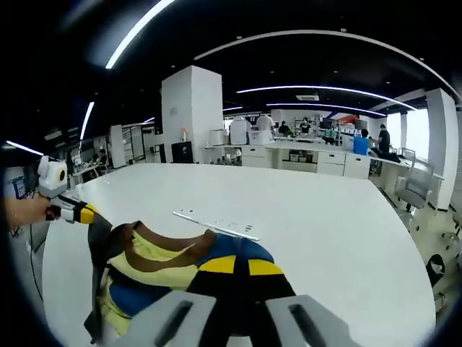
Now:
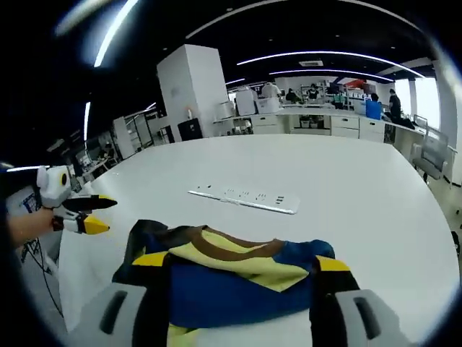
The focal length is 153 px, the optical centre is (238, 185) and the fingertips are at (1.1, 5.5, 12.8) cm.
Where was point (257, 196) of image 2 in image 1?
[230, 223]
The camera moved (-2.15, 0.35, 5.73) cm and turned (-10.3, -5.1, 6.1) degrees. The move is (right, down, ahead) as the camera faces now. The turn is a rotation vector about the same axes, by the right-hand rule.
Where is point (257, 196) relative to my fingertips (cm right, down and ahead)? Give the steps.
Same point in image 1: (230, 223)
Lens distortion: small
Corrected for the turn = (230, 223) rotated by (10.3, 5.1, -6.1) degrees = (246, 195)
Disparity in x = 246 - 257 = -11 px
Pixels from centre = 246 - 238 = 8 px
Depth = (focal length · move right - pixels from centre · move ahead) / disparity = (153 · (-2.15) - 8 · 5.73) / (-11) = (-328.95 - 45.84) / (-11) = -374.79 / (-11) = 34.1 cm
Right of the camera ≈ 4.3 cm
Down from the camera ≈ 2.3 cm
From the fingertips = (right, down, depth) - fingertips = (4.3, 2.3, 34.1) - (1.1, 5.5, 12.8) = (3.2, -3.2, 21.3) cm
Between the fingers? no
